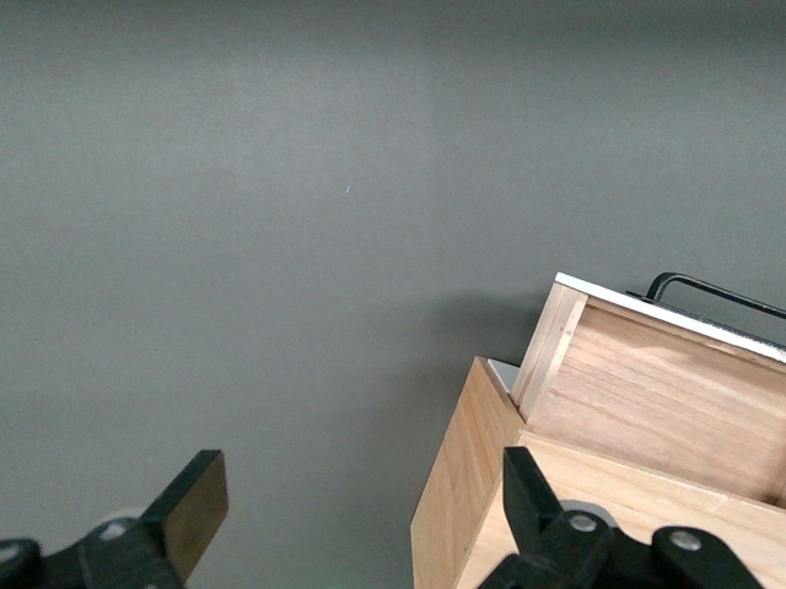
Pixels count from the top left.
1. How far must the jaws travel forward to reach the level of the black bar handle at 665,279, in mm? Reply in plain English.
In the pointing direction, the distance still to close between the jaws and the black bar handle at 665,279 is 266 mm.
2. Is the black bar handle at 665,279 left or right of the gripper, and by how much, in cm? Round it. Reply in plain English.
To line the gripper up with the black bar handle at 665,279, it needs to move 25 cm to the right.
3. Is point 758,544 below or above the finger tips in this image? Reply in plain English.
In the image, point 758,544 is below the finger tips.
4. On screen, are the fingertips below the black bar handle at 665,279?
Yes.
